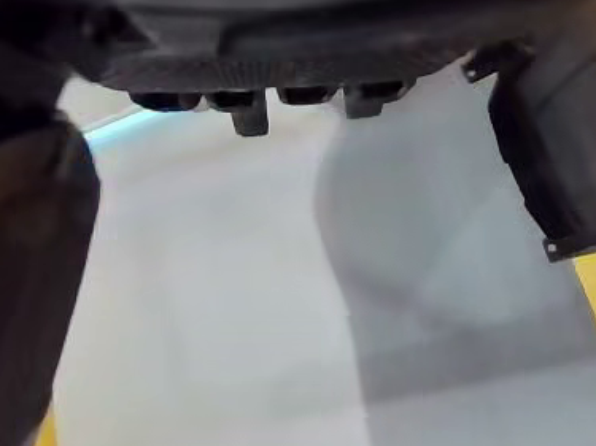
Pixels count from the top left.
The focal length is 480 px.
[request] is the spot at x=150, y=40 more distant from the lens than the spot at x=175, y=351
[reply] No
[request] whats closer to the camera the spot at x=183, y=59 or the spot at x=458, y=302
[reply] The spot at x=183, y=59 is the nearer one.
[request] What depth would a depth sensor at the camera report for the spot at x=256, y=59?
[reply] I'd estimate 6.6 cm.
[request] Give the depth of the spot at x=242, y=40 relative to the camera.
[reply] 6.1 cm from the camera.
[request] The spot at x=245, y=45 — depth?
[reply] Roughly 6.1 cm from the viewpoint.
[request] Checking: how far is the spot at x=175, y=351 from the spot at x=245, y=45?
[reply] Straight line: 84.8 cm.
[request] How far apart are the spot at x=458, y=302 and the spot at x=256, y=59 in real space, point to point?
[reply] 78.6 cm
